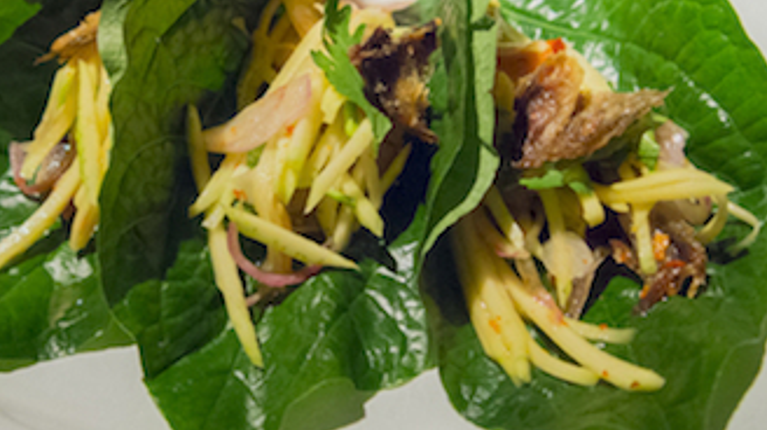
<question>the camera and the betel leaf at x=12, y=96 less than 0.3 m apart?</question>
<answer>Yes.</answer>
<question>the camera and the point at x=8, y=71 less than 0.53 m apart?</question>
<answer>Yes.</answer>
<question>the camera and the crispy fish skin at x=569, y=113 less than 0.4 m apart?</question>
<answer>Yes.</answer>
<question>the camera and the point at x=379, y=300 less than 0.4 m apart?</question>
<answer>Yes.</answer>
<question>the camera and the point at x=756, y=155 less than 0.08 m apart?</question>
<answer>No.</answer>
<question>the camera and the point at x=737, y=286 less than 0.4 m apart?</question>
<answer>Yes.</answer>
